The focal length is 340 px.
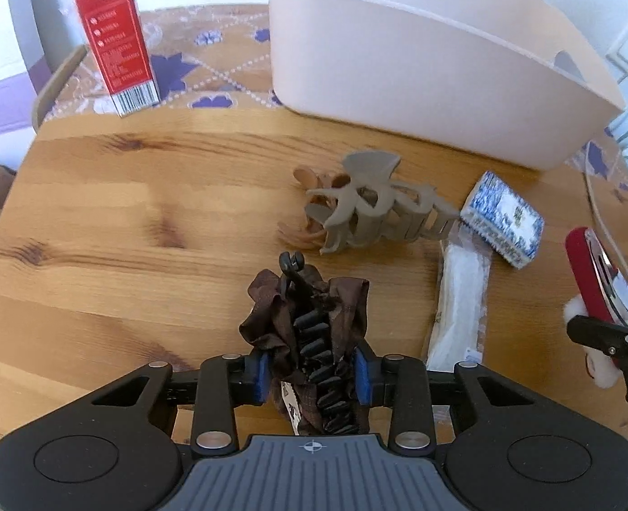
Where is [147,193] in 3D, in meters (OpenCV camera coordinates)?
(-0.112, -0.042, 0.207)

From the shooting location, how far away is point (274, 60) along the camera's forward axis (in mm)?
202

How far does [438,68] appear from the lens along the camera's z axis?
160 mm

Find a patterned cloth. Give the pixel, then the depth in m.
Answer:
(206, 65), 0.263 m

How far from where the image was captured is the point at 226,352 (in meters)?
0.170

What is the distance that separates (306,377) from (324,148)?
0.162 m

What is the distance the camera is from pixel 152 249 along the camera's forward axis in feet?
0.627

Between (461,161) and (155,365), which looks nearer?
(155,365)

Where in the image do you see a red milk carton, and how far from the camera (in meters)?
[115, 42], 0.169 meters

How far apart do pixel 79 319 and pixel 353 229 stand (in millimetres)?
172

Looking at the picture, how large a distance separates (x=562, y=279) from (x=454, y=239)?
0.104m

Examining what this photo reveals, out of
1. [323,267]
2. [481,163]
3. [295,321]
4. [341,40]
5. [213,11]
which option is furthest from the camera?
[213,11]

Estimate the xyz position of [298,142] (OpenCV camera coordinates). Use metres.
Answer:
(-0.011, -0.080, 0.231)

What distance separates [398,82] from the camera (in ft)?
0.584

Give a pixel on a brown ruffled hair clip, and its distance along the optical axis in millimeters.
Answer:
(310,318), 123 millimeters

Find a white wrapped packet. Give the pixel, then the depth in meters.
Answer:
(458,300), 0.178 meters

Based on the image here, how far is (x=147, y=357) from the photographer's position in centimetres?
16.5

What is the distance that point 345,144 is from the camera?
0.233 metres

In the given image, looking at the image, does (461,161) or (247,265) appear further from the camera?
(461,161)

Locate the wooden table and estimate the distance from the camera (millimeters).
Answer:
[133,219], 199 millimeters

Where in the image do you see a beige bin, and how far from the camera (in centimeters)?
(427, 78), 17.1 centimeters

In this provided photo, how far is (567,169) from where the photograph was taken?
255 mm

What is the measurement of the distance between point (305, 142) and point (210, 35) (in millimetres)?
185
